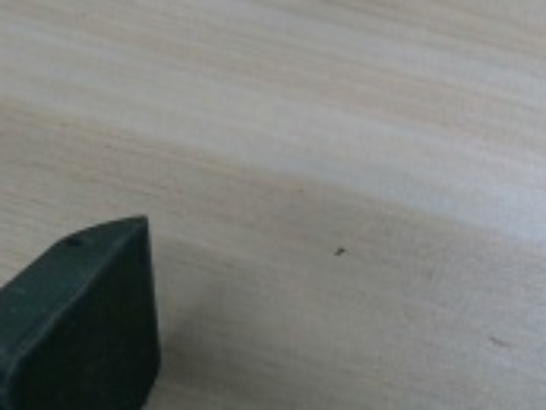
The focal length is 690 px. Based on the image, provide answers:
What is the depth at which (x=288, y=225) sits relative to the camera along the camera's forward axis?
4.49 inches

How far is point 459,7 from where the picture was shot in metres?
0.134

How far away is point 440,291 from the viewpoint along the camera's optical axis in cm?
10.5

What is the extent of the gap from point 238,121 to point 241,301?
35mm

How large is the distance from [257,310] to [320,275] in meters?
0.011

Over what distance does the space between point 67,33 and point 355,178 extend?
6.6 cm

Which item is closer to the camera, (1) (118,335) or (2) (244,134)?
(1) (118,335)

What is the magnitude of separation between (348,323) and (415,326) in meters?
0.010

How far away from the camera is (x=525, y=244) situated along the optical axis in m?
0.107

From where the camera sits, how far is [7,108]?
0.437ft

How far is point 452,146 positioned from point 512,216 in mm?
17

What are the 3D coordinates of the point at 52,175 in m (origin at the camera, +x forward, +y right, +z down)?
(0.125, -0.038, -0.005)

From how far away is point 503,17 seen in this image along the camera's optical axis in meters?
0.131

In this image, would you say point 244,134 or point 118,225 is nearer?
point 118,225

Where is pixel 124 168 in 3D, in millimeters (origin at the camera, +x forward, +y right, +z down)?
(124, -25, -6)

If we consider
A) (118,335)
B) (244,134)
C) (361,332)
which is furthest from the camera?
(244,134)

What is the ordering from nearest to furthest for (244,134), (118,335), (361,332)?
(118,335) → (361,332) → (244,134)

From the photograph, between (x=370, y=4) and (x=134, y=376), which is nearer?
(x=134, y=376)

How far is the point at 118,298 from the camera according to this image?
0.259 feet

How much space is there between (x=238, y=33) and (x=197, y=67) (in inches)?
0.44

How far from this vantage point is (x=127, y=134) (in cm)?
12.7

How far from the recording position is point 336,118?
0.406 feet

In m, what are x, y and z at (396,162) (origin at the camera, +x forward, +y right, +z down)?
(0.117, 0.022, -0.007)
